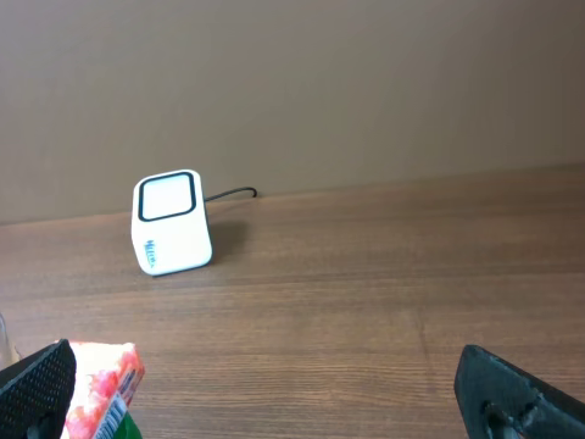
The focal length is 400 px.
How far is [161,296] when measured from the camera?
429 millimetres

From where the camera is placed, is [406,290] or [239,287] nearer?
[406,290]

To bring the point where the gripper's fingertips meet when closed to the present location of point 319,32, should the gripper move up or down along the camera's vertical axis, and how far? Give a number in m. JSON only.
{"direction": "up", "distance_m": 0.281}

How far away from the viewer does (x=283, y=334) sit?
0.356 meters

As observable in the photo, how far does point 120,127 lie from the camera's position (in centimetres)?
59.0

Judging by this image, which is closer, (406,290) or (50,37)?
(406,290)

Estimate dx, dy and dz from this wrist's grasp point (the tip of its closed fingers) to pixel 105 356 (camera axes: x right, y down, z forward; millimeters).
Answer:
(-92, 38, 107)

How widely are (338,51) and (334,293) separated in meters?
0.326

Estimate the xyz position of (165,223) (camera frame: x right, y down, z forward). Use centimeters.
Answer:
(-14.9, 0.5, 45.4)

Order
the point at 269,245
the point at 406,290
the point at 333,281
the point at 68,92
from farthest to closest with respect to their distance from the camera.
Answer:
the point at 68,92 > the point at 269,245 > the point at 333,281 > the point at 406,290

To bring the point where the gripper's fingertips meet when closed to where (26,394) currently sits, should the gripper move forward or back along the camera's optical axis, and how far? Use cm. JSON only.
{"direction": "back", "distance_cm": 2.2}

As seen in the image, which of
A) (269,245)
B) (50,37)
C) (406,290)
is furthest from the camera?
(50,37)

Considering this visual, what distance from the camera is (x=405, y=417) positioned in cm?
27.3

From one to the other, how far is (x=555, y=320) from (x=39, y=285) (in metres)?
0.554

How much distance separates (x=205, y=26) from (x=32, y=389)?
0.538 metres

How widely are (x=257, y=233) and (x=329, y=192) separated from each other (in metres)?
0.148

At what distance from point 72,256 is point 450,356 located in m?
0.490

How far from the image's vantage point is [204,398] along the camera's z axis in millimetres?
304

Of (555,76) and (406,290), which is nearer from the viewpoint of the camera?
(406,290)

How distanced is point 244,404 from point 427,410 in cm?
13.0

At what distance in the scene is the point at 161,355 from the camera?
349mm

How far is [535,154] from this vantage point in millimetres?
591

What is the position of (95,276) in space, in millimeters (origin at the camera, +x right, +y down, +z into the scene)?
(-251, 72, 486)

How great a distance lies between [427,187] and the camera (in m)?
0.591

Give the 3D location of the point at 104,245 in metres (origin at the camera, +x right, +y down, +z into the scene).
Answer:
(-0.273, 0.038, 0.555)

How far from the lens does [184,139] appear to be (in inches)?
23.48

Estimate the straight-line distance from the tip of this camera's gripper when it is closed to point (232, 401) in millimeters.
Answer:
232
